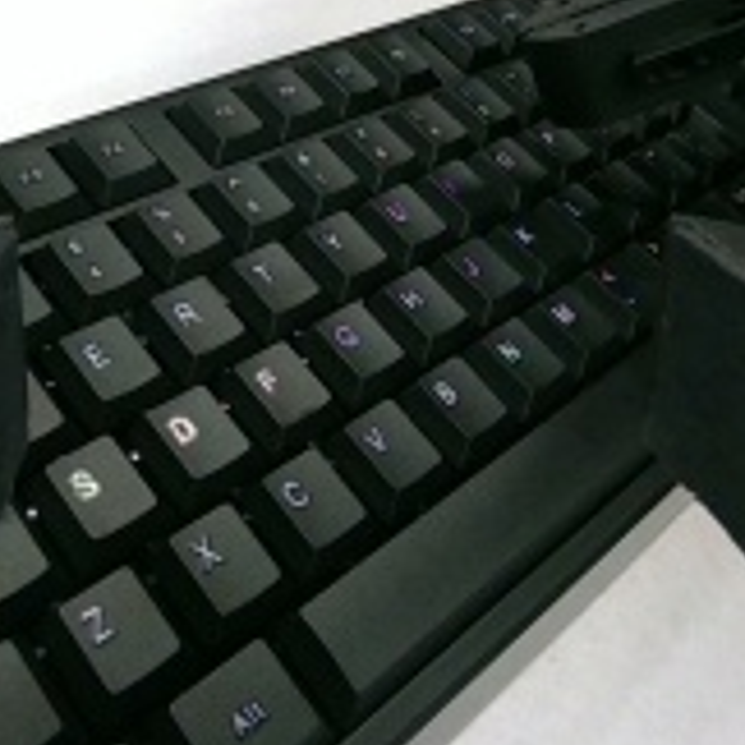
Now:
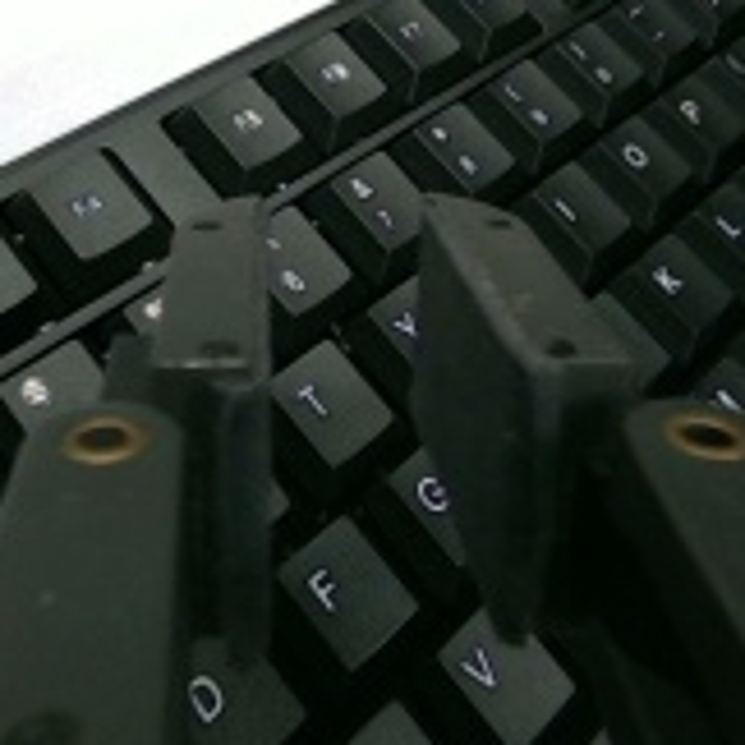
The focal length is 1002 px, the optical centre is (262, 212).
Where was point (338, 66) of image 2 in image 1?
[289, 86]
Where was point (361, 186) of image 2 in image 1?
[303, 157]
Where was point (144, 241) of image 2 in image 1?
[152, 173]
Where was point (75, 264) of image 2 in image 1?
[105, 181]
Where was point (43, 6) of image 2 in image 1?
[79, 58]
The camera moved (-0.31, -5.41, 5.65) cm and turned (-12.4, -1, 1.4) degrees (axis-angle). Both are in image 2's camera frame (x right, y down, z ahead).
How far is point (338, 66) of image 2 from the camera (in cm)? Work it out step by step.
Same point in image 1: (289, 86)
Lens distortion: small
With the camera's turn undone = (289, 86) rotated by (12.4, 1, -1.4) degrees = (302, -145)
Disparity in y = -145 − 66 = -211 px
Pixels from centre = -145 − 212 = -357 px
Depth = (focal length × move down − pixels from centre × move ahead) ÷ disparity = (1002 × (-5.41) − (-357) × 5.65) ÷ (-211) = (-5420.82 − (-2017.05)) ÷ (-211) = -3403.77 ÷ (-211) = 16.1 cm
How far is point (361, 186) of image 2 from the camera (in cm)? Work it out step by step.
Same point in image 1: (303, 157)
Lens distortion: small
With the camera's turn undone = (303, 157) rotated by (12.4, 1, -1.4) degrees = (318, -68)
Disparity in y = -68 − 186 = -254 px
Pixels from centre = -68 − 212 = -280 px
Depth = (focal length × move down − pixels from centre × move ahead) ÷ disparity = (1002 × (-5.41) − (-280) × 5.65) ÷ (-254) = (-5420.82 − (-1582)) ÷ (-254) = -3838.82 ÷ (-254) = 15.1 cm
